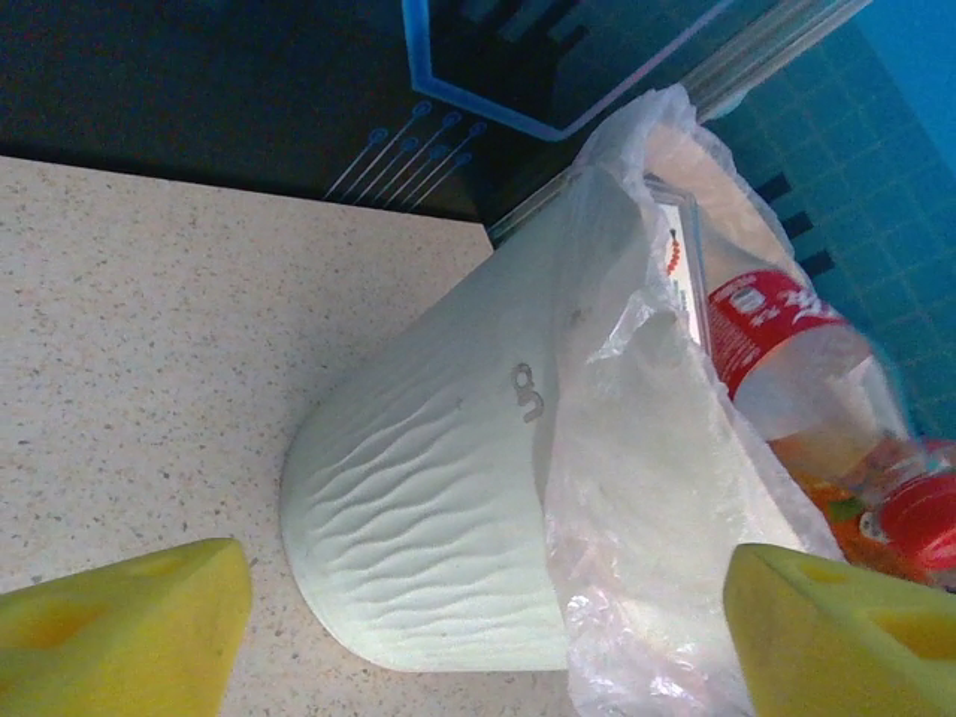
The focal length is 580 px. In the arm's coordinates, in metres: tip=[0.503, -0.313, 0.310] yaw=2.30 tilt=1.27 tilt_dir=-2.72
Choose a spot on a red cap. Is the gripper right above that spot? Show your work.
Red cap: at (917, 514)
Going straight down, the gripper lands: below the picture
Offset right in the picture ~ 0.155 m
Offset up in the picture ~ 0.046 m
Picture right, in the arm's axes = (cos(yaw), sin(yaw)) = (cos(2.30), sin(2.30)) = (-0.666, 0.746)
Picture up, in the arm's axes = (-sin(yaw), cos(yaw)) = (-0.746, -0.666)
Move = offset right * picture right + offset up * picture up = 0.155 * (-0.666, 0.746) + 0.046 * (-0.746, -0.666) = (-0.138, 0.085) m
New position = tip + move = (0.503, -0.313) + (-0.138, 0.085) = (0.365, -0.228) m
Length of the move = sqrt((-0.138)**2 + 0.085**2) = 0.162 m
Lined up (within 0.02 m)? 0.162 >= 0.02, so no
